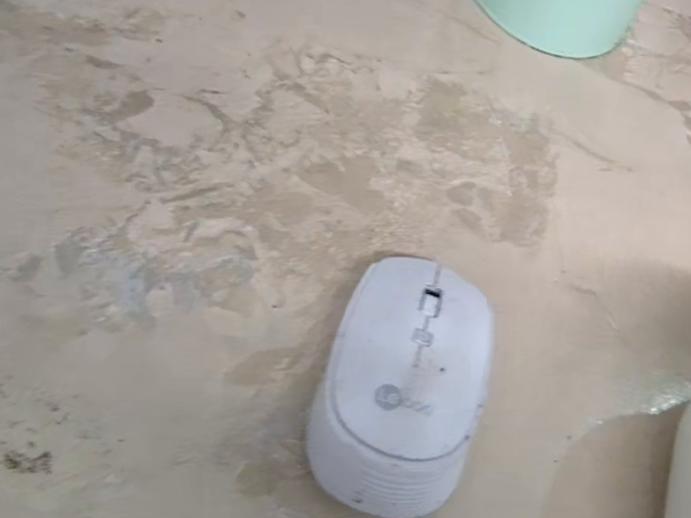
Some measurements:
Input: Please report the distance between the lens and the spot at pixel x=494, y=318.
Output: Approx. 10.9 inches.
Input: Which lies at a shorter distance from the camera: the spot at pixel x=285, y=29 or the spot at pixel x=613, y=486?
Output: The spot at pixel x=613, y=486.
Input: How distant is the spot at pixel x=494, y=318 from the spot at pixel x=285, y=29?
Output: Approx. 6.4 inches.
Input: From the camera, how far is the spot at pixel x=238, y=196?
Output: Approx. 11.5 inches.
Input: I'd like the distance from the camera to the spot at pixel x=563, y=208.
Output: Approx. 12.2 inches.
